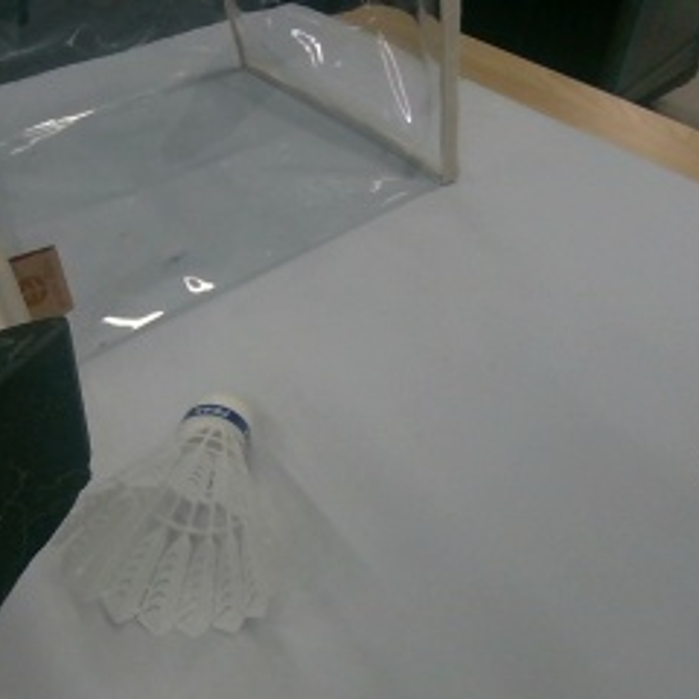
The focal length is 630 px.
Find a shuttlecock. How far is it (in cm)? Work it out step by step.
Pixel: (179, 534)
Edges: (103, 612), (257, 488)
Size in the image = √((257 - 103)² + (612 - 488)²) = 198 px
Real size ≈ 6.3 cm
Distance from the camera = focal length · real size / size in the image = 630 · 6.3 / 198 = 20.0 cm
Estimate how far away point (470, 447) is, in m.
0.240
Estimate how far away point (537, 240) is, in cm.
32.6
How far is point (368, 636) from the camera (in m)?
0.193
